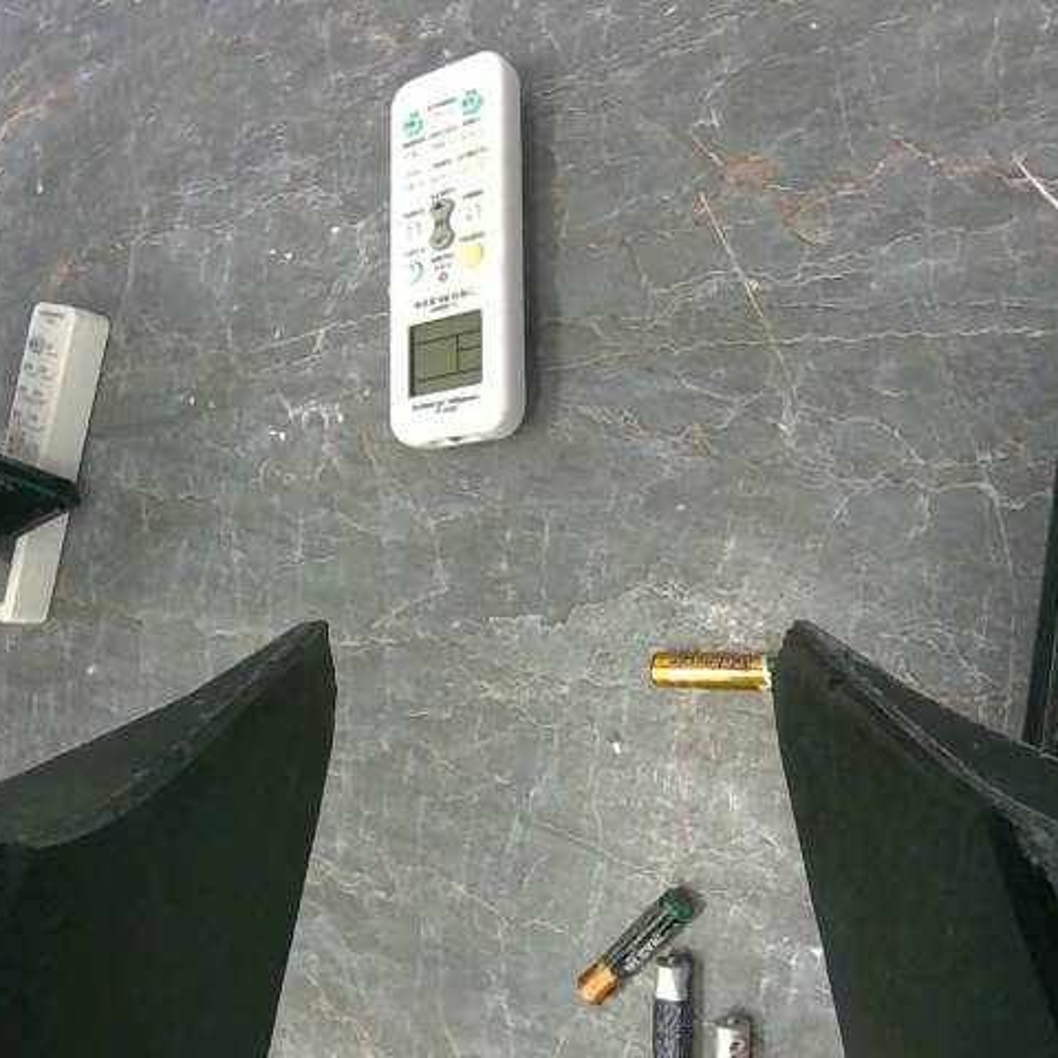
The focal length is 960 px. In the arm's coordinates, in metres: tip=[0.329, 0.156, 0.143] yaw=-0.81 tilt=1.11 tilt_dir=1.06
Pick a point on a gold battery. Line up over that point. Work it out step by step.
Gold battery: at (702, 671)
Spot straight below the gripper: (804, 650)
Gap right in the image ≈ -0.027 m
Gap up in the image ≈ -0.006 m
Image right, in the arm's axes = (cos(yaw), sin(yaw)) = (cos(-0.81), sin(-0.81)) = (0.689, -0.724)
Image up, in the arm's axes = (-sin(yaw), cos(yaw)) = (0.724, 0.689)
Move = gap right × image right + gap up × image up = -0.027 × (0.689, -0.724) + (-0.006) × (0.724, 0.689) = (-0.023, 0.015) m
Goal = tip + move = (0.329, 0.156) + (-0.023, 0.015) = (0.306, 0.171) m
Distance to move = √((-0.023)² + 0.015²) = 0.027 m
Lined up already (within 0.02 m)? 0.027 ≥ 0.02, so no
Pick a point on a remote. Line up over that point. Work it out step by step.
Remote: at (455, 199)
Spot straight below the gripper: (804, 650)
Gap right in the image ≈ -0.106 m
Gap up in the image ≈ 0.149 m
Image right, in the arm's axes = (cos(yaw), sin(yaw)) = (cos(-0.81), sin(-0.81)) = (0.689, -0.724)
Image up, in the arm's axes = (-sin(yaw), cos(yaw)) = (0.724, 0.689)
Move = gap right × image right + gap up × image up = -0.106 × (0.689, -0.724) + 0.149 × (0.724, 0.689) = (0.035, 0.179) m
Goal = tip + move = (0.329, 0.156) + (0.035, 0.179) = (0.364, 0.335) m
Distance to move = √(0.035² + 0.179²) = 0.182 m
Lined up already (within 0.02 m)? 0.182 ≥ 0.02, so no
